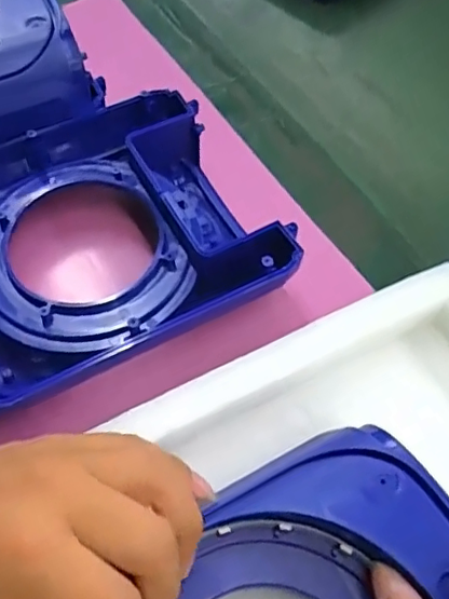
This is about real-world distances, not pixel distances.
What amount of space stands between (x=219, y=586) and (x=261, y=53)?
0.450 m

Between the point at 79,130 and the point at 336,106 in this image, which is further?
the point at 336,106

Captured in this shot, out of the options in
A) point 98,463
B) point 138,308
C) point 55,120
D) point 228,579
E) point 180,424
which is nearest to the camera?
point 98,463

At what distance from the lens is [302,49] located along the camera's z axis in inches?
22.42

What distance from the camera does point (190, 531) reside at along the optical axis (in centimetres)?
26.4

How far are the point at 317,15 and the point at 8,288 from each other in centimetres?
46.4

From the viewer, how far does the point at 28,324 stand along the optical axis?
0.354 metres

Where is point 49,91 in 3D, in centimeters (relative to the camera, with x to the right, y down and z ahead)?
(-11.6, -13.8, 39.4)

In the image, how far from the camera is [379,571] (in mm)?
275

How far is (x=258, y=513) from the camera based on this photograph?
11.31 inches

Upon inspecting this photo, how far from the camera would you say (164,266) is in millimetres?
375

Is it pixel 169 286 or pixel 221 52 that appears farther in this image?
pixel 221 52

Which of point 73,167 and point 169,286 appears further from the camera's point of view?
point 73,167

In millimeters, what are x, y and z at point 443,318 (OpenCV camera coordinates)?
(126, 11, 370)

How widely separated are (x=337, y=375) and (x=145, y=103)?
0.231 meters

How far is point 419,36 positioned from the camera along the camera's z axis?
0.683m

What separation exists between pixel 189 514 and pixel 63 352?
128mm

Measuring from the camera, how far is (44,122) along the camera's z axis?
1.329 feet

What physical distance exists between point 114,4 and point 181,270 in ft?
1.129

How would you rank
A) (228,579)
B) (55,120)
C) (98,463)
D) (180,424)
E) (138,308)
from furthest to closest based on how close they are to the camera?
(55,120) > (138,308) > (180,424) > (228,579) > (98,463)

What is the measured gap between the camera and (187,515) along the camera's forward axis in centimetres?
26.4

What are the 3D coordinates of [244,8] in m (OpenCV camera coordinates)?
(0.021, -0.300, 0.619)
